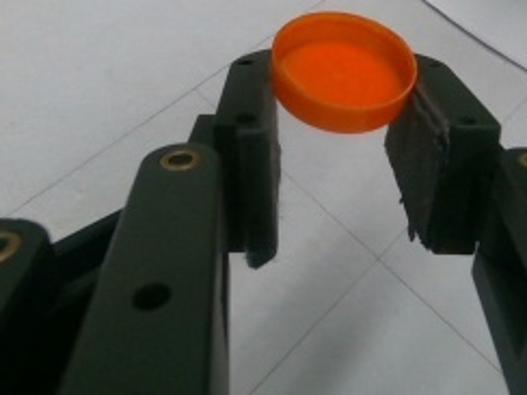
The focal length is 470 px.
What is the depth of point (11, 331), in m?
0.052
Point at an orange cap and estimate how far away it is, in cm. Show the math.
Position in the image: (342, 74)
Edge pixels: (273, 72), (417, 72)
Size in the image = 417 − 273 = 144 px
True size ≈ 3.1 cm
Depth = focal length × true size / size in the image = 470 × 3.1 / 144 = 10.1 cm
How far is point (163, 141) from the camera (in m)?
0.166
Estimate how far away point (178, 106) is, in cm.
17.4
